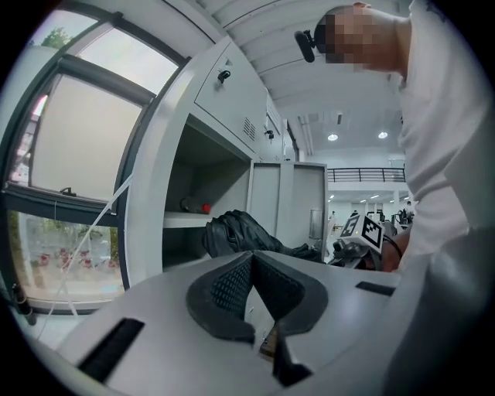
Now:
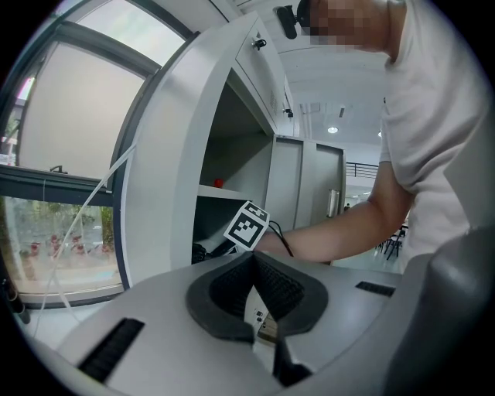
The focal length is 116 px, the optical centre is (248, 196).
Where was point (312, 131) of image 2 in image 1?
[313, 140]
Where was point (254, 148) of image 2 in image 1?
[236, 173]
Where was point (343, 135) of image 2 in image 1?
[342, 142]
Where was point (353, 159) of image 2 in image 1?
[356, 164]
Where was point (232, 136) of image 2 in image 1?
[217, 162]
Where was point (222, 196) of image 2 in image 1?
[196, 225]
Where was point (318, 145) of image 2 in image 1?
[296, 166]
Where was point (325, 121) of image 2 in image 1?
[324, 130]
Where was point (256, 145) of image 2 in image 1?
[237, 170]
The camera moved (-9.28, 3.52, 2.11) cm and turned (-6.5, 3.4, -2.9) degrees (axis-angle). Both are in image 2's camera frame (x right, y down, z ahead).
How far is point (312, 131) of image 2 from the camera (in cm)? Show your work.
In image 1: (313, 140)
Lens distortion: too large to triangulate
Depth by eye ≈ 486.0 cm
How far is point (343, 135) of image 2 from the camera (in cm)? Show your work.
In image 1: (342, 142)
Lens distortion: too large to triangulate
Depth by eye ≈ 429.1 cm
